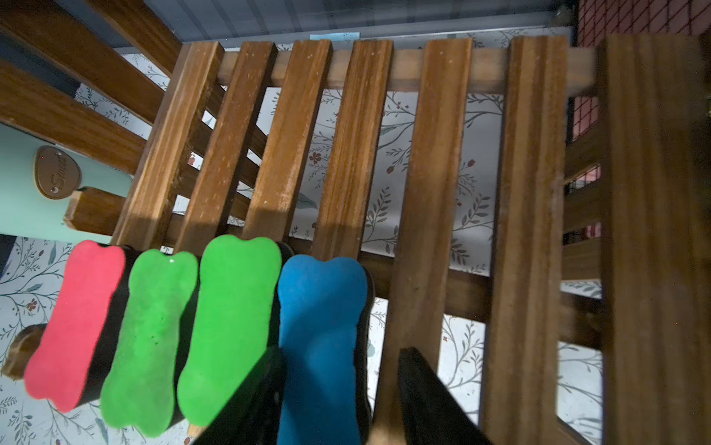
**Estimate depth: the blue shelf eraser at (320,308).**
Its depth is about 3.9 inches.

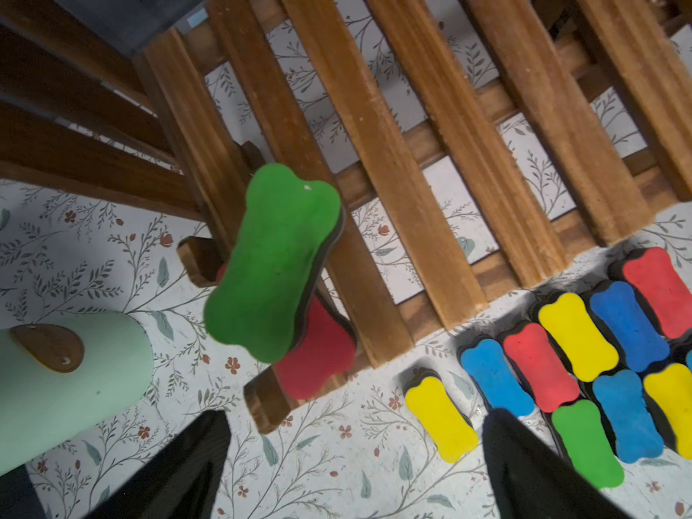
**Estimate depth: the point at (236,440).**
Its depth is about 12.3 inches.

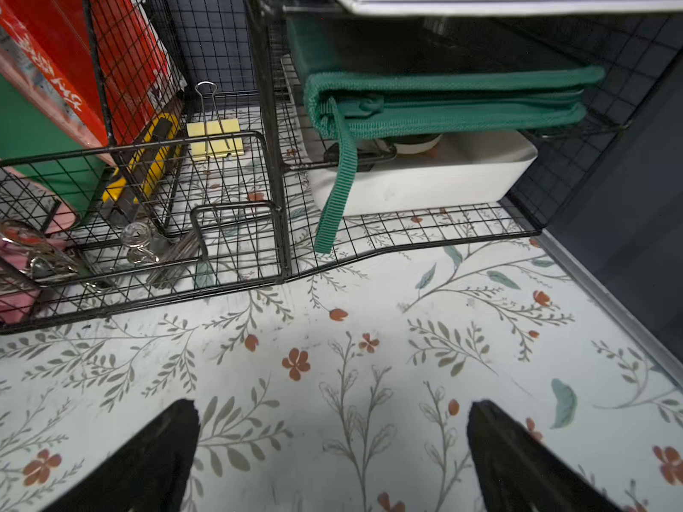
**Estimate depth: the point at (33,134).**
Its depth is about 8.0 inches.

